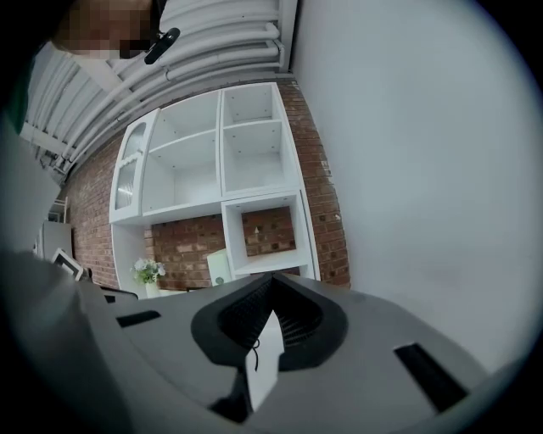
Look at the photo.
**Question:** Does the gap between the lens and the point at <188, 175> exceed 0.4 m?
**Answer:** Yes

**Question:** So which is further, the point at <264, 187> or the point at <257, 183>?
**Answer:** The point at <257, 183>

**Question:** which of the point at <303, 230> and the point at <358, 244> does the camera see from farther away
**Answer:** The point at <358, 244>

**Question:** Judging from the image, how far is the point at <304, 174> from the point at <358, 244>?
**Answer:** 0.542 m

